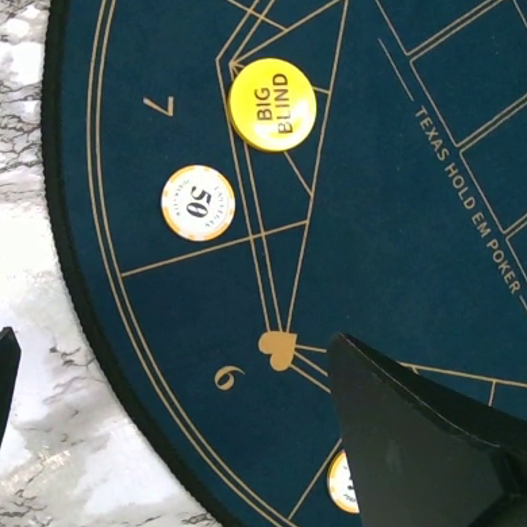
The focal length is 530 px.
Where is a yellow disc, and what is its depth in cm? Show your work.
Location: (273, 100)
Edge pixels: (272, 58), (272, 150)
Apparent size = 150 − 58 = 92 px
True size ≈ 5.1 cm
Depth = focal length × true size ÷ apparent size = 530 × 5.1 ÷ 92 = 29.4 cm
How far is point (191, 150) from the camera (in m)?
0.282
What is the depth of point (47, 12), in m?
0.268
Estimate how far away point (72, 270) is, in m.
0.270
